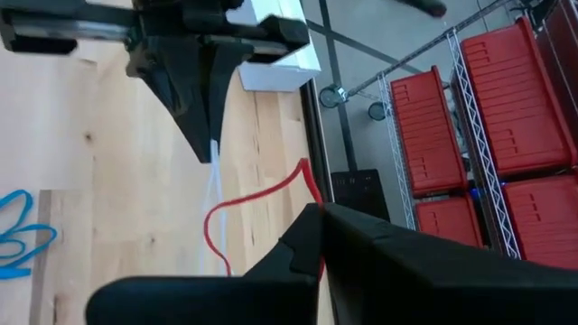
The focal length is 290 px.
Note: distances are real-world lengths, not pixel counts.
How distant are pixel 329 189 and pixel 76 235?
347 mm

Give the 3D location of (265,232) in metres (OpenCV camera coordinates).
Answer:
(-0.035, 0.098, 0.420)

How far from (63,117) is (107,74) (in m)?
0.074

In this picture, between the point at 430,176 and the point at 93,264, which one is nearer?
the point at 93,264

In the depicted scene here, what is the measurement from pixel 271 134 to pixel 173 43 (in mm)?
310

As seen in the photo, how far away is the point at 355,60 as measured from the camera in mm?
1985

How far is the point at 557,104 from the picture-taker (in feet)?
3.116

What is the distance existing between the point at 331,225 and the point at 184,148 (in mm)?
336

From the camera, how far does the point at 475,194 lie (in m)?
1.143

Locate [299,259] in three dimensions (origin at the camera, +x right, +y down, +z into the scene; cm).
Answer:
(0.2, 2.1, 6.4)

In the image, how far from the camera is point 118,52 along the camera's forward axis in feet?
1.198

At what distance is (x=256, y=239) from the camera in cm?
40.8

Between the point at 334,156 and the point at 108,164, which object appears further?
the point at 334,156

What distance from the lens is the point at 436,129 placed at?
1.248 meters

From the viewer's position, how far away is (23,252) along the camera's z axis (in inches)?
10.45

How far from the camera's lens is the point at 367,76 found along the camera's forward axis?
2.011 meters

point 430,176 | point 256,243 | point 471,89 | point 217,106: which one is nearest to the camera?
point 217,106

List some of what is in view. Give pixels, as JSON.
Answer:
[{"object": "red band", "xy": [310, 181]}]
